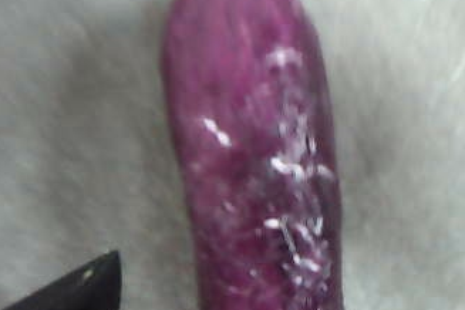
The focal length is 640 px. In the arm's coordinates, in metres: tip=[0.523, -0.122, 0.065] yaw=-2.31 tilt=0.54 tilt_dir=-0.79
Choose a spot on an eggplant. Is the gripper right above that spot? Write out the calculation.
Eggplant: pixel (269, 253)
Going straight down, the gripper lands at: (320, 268)
Error right in the image ≈ -0.011 m
Error up in the image ≈ 0.003 m
Image right, in the arm's axes = (cos(yaw), sin(yaw)) = (cos(-2.31), sin(-2.31)) = (-0.674, -0.739)
Image up, in the arm's axes = (-sin(yaw), cos(yaw)) = (0.739, -0.674)
Move = error right × image right + error up × image up = -0.011 × (-0.674, -0.739) + 0.003 × (0.739, -0.674) = (0.010, 0.006) m
New position = tip + move = (0.523, -0.122) + (0.010, 0.006) = (0.533, -0.116) m
Distance to move = √(0.010² + 0.006²) = 0.012 m
Lined up (within 0.02 m)? 0.012 < 0.02, so yes
